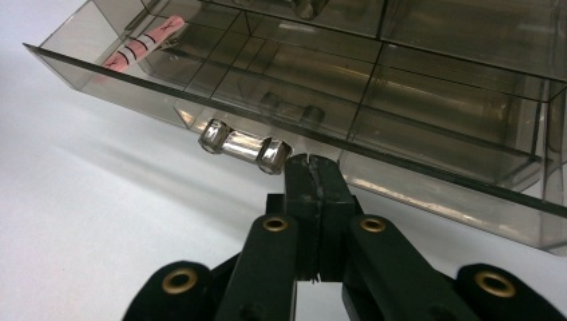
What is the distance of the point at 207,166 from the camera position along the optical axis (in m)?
0.168

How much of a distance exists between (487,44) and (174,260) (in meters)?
0.156

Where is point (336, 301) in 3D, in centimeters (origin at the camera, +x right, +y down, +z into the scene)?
(2.4, 6.3, 13.0)

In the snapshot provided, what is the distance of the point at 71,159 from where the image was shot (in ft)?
0.595

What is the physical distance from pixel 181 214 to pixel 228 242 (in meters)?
0.031

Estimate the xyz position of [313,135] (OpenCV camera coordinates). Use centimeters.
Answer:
(0.9, -0.7, 8.9)

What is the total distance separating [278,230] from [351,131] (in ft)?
0.331

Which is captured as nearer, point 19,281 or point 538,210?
point 538,210

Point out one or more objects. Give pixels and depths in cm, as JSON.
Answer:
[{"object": "small metal handle", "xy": [244, 145], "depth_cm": 10.4}]

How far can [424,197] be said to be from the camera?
0.089 meters

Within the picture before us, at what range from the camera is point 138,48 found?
0.479ft

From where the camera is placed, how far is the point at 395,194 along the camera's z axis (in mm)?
97

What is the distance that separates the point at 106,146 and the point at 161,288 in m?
0.160

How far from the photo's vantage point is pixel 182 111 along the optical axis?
109 millimetres

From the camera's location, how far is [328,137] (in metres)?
0.087

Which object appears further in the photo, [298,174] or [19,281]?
[19,281]

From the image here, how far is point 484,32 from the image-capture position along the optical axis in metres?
0.085

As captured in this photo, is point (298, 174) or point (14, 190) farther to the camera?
point (14, 190)
